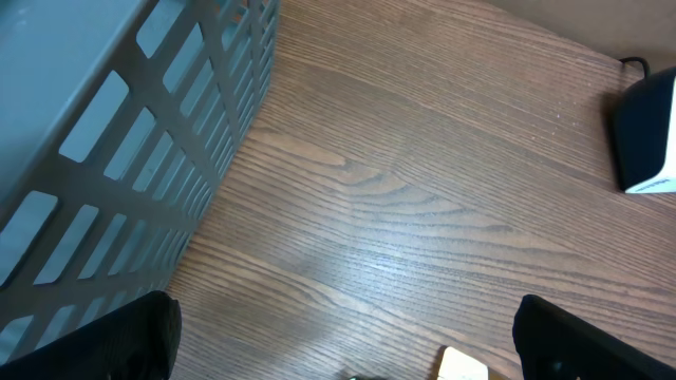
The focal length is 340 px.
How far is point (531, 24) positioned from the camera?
1.360 feet

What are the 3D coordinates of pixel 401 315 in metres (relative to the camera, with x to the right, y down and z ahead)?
(0.059, 0.117, 0.321)

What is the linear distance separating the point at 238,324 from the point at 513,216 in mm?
292

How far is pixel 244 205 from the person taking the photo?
32.3cm

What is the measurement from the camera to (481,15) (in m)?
0.407

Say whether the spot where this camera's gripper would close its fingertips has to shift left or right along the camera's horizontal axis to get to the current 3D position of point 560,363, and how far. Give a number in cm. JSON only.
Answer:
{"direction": "right", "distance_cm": 5.1}

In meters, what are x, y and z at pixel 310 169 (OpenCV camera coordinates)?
(-0.028, -0.021, 0.339)

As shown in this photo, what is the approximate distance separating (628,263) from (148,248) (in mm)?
456

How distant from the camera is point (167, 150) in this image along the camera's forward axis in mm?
155

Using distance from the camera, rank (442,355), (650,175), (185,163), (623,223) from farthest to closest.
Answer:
1. (623,223)
2. (650,175)
3. (442,355)
4. (185,163)

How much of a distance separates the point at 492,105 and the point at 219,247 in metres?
0.326

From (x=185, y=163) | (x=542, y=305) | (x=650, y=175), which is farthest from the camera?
(x=650, y=175)

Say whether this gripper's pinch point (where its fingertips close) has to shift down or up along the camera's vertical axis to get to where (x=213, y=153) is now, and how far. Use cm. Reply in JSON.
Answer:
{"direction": "up", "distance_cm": 5.9}

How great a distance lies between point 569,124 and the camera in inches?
15.41

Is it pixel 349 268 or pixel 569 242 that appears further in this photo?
pixel 569 242

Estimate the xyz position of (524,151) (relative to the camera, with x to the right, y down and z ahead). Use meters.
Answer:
(0.205, -0.043, 0.376)

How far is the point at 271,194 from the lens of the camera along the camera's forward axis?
0.328 m

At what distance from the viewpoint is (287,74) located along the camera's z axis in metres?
0.357

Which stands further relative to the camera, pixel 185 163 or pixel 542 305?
pixel 185 163

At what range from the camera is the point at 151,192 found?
0.159 metres

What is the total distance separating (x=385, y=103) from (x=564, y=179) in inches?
8.49

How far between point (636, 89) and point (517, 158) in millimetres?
142

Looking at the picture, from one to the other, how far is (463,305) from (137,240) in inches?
11.29

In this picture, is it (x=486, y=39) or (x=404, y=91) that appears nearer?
(x=404, y=91)

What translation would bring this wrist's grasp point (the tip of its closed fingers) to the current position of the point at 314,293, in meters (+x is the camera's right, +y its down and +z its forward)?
(-0.022, 0.061, 0.219)

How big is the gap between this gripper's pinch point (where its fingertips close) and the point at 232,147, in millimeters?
220

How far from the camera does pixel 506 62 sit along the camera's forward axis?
39.7 cm
